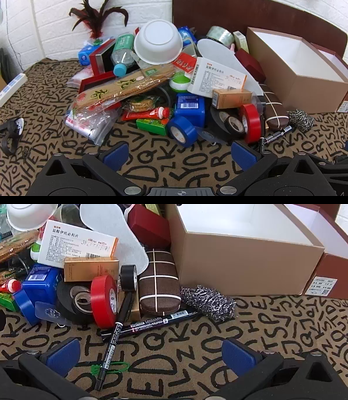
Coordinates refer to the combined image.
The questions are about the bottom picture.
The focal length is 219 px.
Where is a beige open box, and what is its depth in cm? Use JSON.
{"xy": [242, 243], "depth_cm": 29.5}
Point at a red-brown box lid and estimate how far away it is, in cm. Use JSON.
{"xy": [335, 246], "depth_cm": 43.9}
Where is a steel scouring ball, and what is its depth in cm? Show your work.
Pixel: (209, 301)
Edge pixels: (202, 314), (214, 289)
Size in pixels = √((214 − 202)² + (314 − 289)²) = 28 px
True size ≈ 4.2 cm
Distance = focal length × true size ÷ size in pixels = 219 × 4.2 ÷ 28 = 32.9 cm
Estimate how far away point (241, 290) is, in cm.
36.3
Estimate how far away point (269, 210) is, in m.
0.487
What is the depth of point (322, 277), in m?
0.341
